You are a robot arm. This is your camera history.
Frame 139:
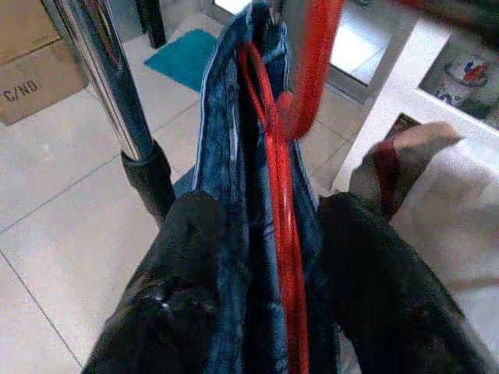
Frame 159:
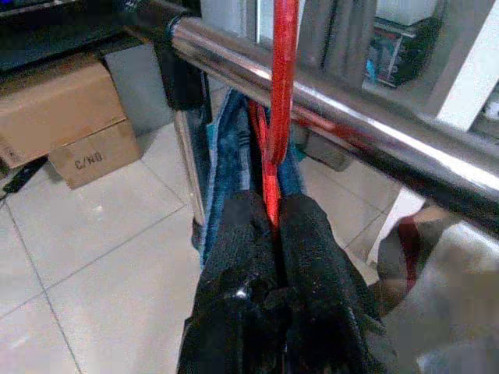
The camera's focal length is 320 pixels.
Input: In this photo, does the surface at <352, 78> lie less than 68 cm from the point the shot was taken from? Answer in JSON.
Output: {"answer": false}
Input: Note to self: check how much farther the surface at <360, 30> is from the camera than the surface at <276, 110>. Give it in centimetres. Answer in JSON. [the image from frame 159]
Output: {"answer_cm": 77.8}
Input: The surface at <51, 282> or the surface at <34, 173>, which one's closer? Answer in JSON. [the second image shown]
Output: {"answer": "surface at <51, 282>"}
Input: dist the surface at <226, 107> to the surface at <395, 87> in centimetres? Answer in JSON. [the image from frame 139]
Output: {"answer_cm": 62.5}
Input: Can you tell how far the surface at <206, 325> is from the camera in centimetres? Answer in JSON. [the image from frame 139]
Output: {"answer_cm": 6.4}
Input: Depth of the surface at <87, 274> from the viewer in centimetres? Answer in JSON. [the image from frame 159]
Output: {"answer_cm": 100.3}
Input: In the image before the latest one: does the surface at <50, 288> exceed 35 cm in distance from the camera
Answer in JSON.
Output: {"answer": true}
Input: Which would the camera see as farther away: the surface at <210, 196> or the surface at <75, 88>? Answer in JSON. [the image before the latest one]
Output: {"answer": "surface at <75, 88>"}
